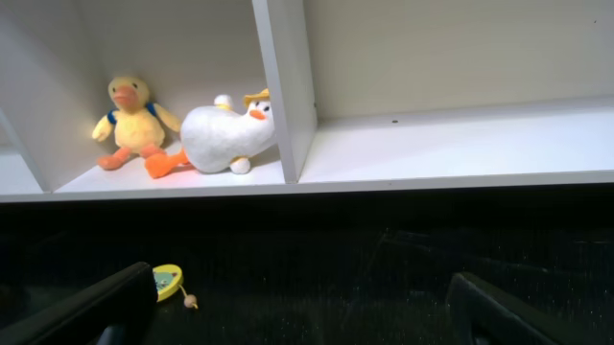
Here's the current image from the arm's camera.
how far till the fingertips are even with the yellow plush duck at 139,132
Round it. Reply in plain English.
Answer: Something like 33 centimetres.
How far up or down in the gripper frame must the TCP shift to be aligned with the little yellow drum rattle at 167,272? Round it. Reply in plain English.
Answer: Go 18 centimetres down.
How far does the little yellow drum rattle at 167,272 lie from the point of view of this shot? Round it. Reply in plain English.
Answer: I'd estimate 34 centimetres.
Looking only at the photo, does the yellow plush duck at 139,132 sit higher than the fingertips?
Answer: Yes.
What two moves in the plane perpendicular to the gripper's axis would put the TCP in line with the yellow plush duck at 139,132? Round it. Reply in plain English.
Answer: It's 24 centimetres left and 8 centimetres down.
